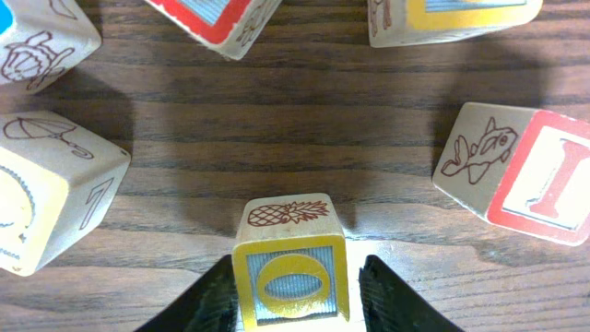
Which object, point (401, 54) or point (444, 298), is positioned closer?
point (401, 54)

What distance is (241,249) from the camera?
0.08 meters

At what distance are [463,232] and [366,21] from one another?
83 mm

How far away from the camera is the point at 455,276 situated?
0.12m

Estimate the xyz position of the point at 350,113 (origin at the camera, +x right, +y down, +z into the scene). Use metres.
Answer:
(0.018, -0.017, 0.098)

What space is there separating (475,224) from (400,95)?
0.187 ft

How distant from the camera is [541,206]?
76 millimetres

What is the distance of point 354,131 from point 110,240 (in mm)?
94

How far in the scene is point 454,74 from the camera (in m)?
0.10

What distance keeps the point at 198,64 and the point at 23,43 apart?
0.04 m

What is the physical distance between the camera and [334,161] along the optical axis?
4.02 inches

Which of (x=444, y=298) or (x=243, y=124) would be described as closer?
(x=243, y=124)

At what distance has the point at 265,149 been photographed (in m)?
0.10

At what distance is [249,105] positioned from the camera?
0.315 ft

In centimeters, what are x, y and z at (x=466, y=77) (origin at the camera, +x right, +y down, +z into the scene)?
(5.5, -2.9, 9.6)

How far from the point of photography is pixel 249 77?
0.09 meters

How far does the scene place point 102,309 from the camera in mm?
114

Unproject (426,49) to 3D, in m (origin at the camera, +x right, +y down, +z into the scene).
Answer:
(0.041, -0.037, 0.094)

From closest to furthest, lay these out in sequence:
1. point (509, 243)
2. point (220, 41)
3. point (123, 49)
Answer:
point (220, 41)
point (123, 49)
point (509, 243)

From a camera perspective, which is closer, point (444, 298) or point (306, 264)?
point (306, 264)

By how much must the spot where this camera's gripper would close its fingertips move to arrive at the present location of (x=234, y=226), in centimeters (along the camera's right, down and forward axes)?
(-2.1, -1.2, 1.2)

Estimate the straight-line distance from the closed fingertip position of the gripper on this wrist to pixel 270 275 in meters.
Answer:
0.02

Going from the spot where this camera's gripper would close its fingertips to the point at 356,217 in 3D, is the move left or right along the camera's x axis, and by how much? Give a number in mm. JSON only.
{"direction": "right", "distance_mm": 22}

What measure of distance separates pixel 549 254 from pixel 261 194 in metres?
0.11

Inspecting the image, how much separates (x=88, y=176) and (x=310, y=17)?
0.250 ft

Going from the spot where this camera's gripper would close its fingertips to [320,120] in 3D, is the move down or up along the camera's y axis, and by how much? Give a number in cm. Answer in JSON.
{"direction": "up", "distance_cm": 4.9}

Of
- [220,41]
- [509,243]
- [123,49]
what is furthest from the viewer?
[509,243]
